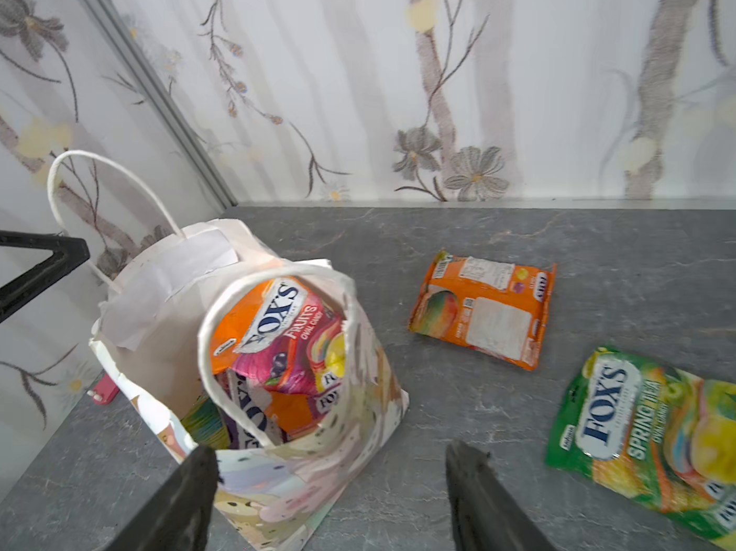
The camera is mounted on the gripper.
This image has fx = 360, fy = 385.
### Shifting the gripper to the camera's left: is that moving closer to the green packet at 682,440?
no

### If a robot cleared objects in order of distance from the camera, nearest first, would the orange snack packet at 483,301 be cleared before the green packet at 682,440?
no

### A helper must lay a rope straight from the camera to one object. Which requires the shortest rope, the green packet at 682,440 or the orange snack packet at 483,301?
the green packet

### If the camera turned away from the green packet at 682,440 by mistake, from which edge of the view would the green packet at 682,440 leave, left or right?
right

